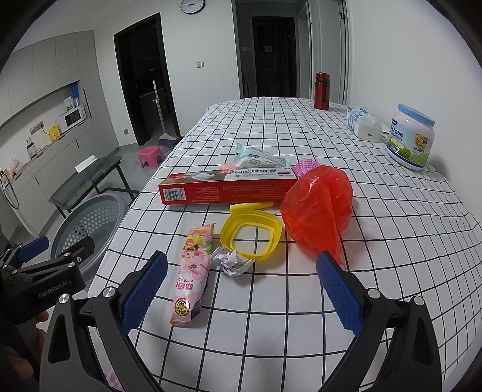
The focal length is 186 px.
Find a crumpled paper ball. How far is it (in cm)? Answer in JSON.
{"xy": [232, 261], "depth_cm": 18.3}
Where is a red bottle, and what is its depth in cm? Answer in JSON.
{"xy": [322, 91], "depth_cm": 67.2}
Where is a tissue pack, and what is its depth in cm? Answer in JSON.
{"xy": [363, 122], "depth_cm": 44.1}
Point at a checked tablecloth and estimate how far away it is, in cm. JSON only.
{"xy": [392, 241], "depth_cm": 20.5}
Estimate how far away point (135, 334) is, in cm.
14.3
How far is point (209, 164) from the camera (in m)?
0.388
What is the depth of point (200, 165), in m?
0.389
